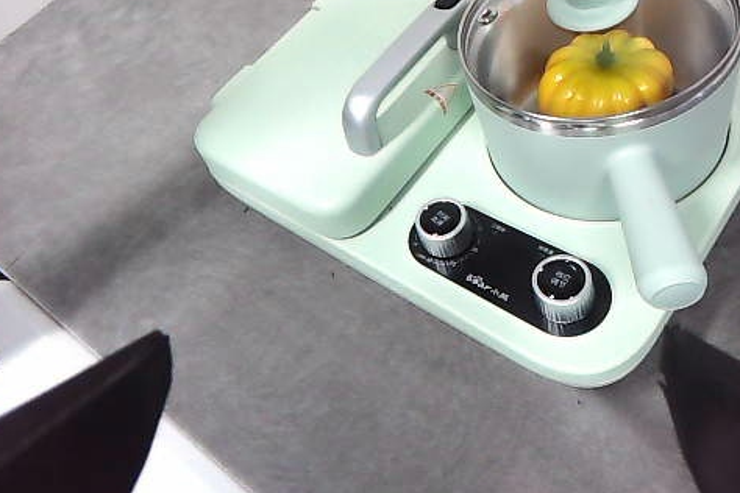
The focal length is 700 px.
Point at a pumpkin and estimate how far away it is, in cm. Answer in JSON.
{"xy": [606, 77], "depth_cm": 42.3}
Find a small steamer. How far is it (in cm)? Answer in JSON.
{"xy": [590, 178], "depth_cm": 39.4}
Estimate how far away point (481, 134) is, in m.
0.49
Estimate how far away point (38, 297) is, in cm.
57.7
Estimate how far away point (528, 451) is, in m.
0.41
